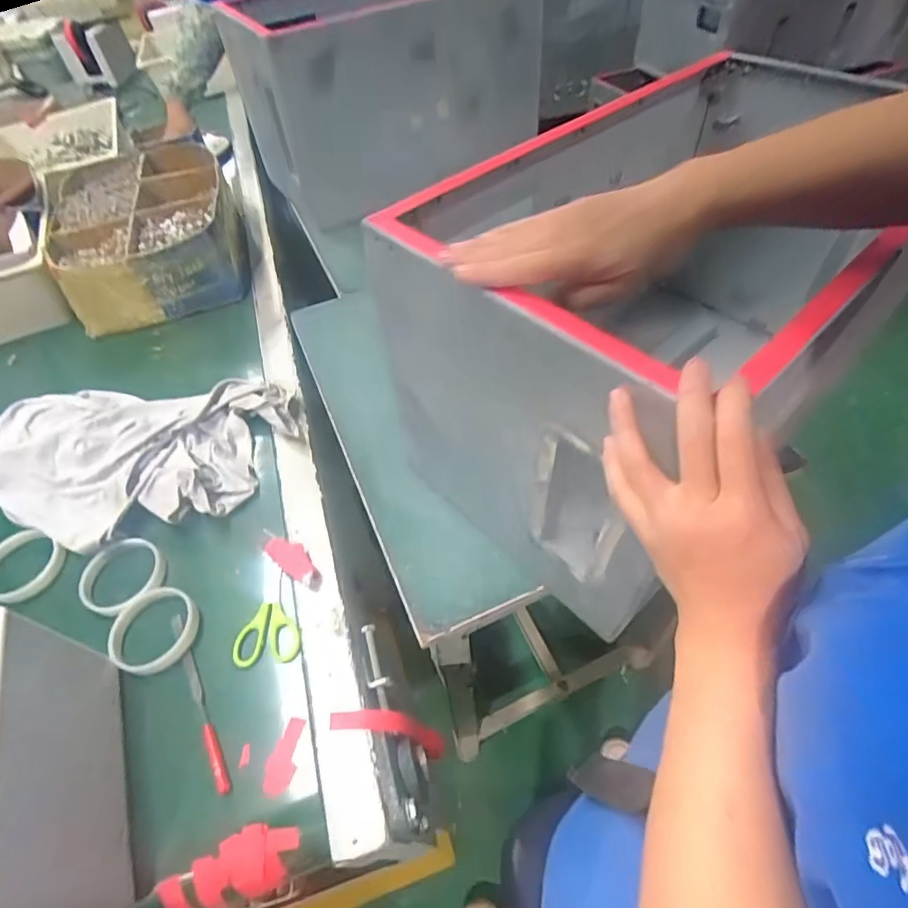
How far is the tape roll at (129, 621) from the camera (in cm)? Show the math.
Edge pixels: (109, 630), (199, 630)
True size parallel to the image plane ≈ 9.0 cm
Size in the image = 199 - 109 = 90 px
Focal length ≈ 520 px
Depth = focal length × true size / size in the image = 520 × 9.0 / 90 = 52.0 cm
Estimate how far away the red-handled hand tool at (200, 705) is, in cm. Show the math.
Edge pixels: (175, 614), (226, 795)
True size parallel to the image plane ≈ 17.5 cm
Size in the image = √((226 - 175)² + (795 - 614)²) = 188 px
Depth = focal length × true size / size in the image = 520 × 17.5 / 188 = 48.4 cm
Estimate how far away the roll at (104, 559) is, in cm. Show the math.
Edge pixels: (81, 602), (159, 549)
True size parallel to the image plane ≈ 10.2 cm
Size in the image = √((159 - 81)² + (602 - 549)²) = 94 px
Depth = focal length × true size / size in the image = 520 × 10.2 / 94 = 56.4 cm
